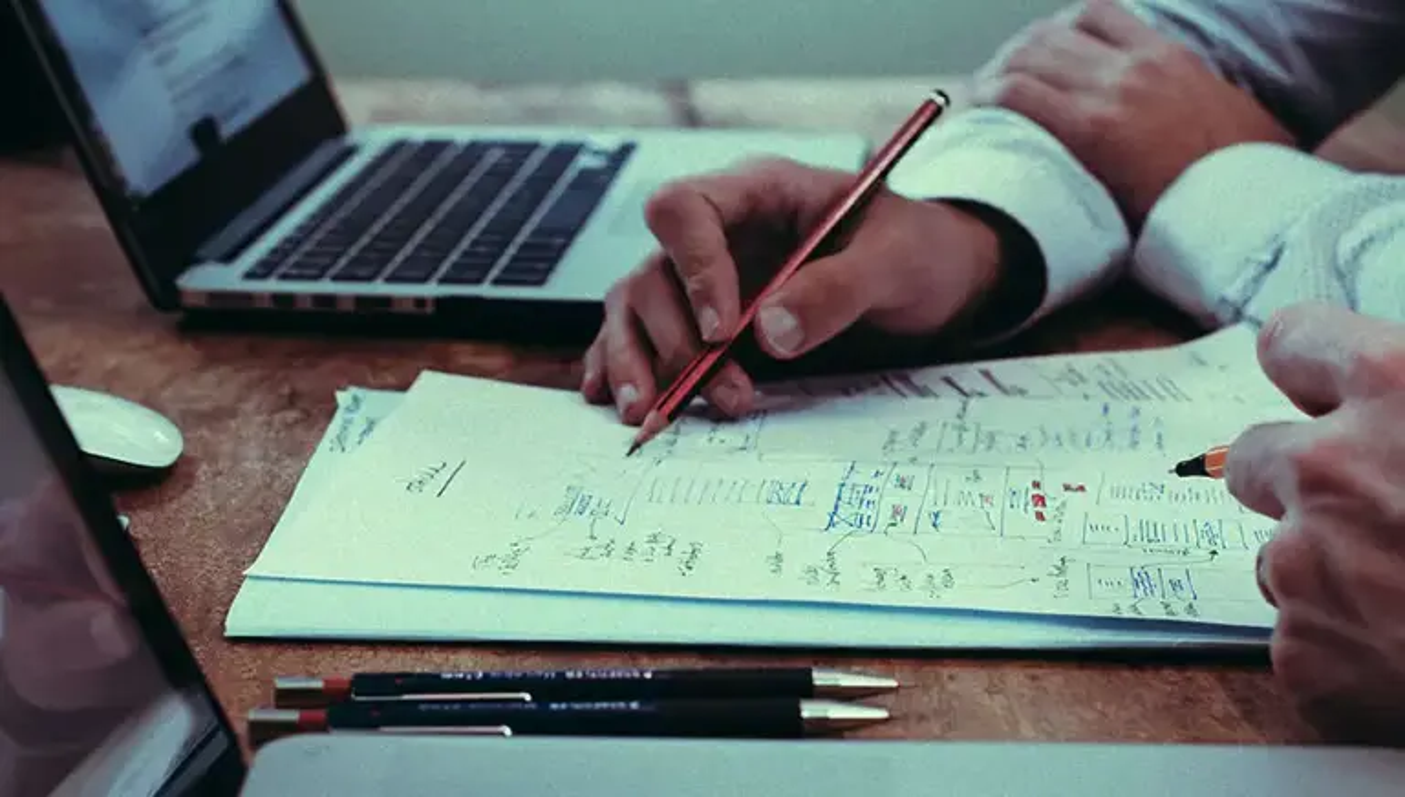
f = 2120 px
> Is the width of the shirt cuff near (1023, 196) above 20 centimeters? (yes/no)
no
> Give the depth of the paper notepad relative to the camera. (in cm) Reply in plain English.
The z-distance from the camera to the paper notepad is 54.8 centimeters.
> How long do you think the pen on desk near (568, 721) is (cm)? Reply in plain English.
The longest visible dimension of the pen on desk near (568, 721) is 14.2 centimeters.
